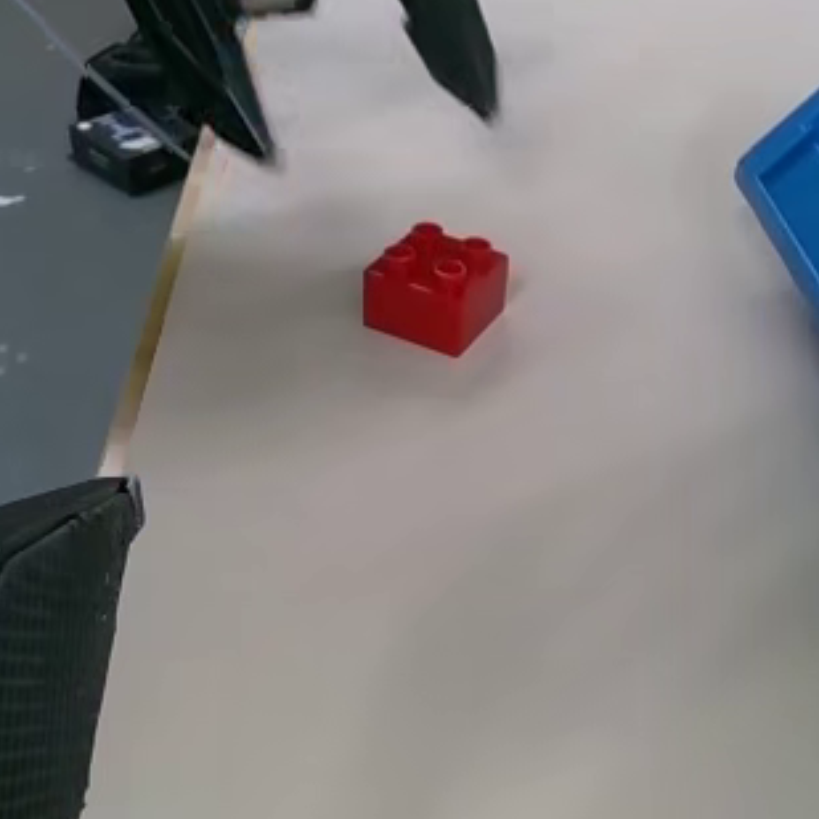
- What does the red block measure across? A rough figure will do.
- 4cm wide.
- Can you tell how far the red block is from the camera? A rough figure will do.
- Around 29cm.
